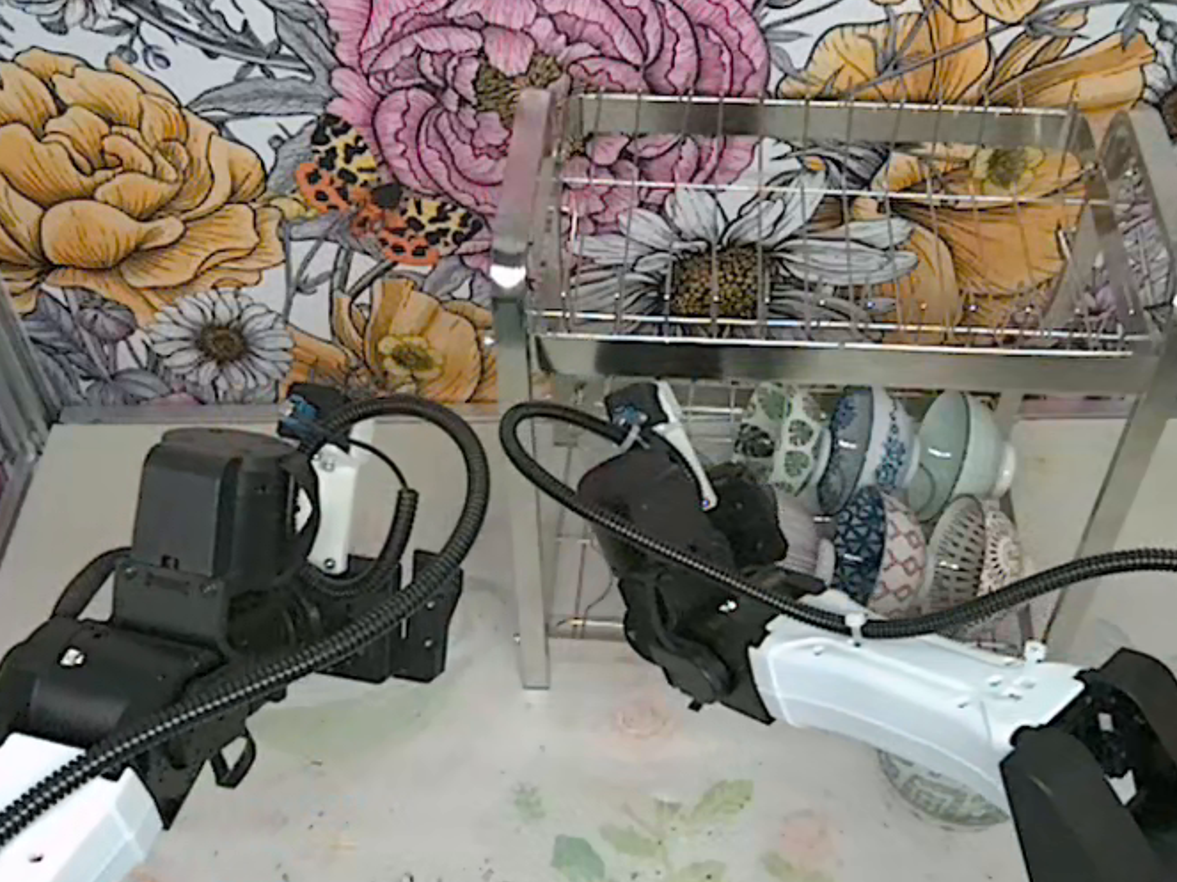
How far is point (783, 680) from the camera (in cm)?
70.8
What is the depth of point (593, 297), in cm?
116.6
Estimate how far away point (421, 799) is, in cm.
98.5
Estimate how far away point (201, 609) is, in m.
0.561
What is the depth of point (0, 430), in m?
1.210
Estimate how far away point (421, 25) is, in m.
0.979
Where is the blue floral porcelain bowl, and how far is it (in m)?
(893, 430), 1.053 m
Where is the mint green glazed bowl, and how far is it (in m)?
(961, 448), 1.052 m
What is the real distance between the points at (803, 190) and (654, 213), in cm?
12.2
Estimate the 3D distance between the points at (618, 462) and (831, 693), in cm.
19.6
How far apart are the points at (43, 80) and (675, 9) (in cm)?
47.2
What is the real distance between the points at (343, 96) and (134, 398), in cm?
39.1
